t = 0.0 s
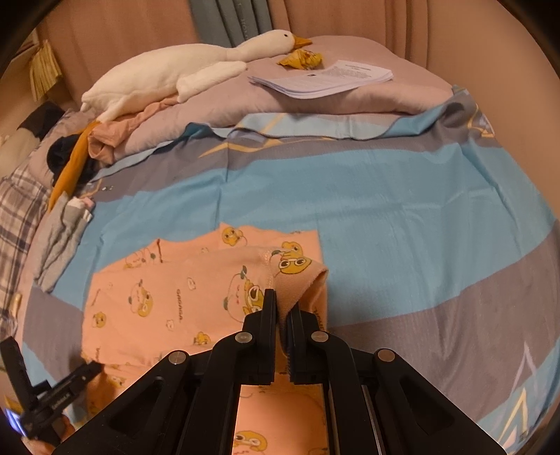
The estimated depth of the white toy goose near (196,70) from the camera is 46.9 centimetres.
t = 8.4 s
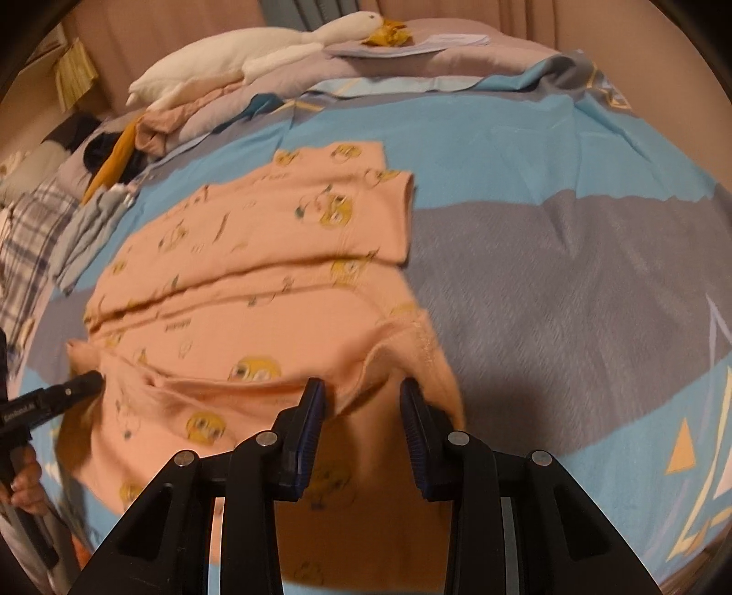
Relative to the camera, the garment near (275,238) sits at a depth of 18.7 centimetres.
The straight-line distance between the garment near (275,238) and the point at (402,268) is 9.3 centimetres.
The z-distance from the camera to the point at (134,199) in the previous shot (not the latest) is 33.1 centimetres.
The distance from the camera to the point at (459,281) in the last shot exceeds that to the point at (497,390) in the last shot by 3.5 centimetres.
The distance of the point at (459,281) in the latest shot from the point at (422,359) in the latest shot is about 5.4 centimetres.
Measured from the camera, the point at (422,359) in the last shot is 12.0 centimetres away.
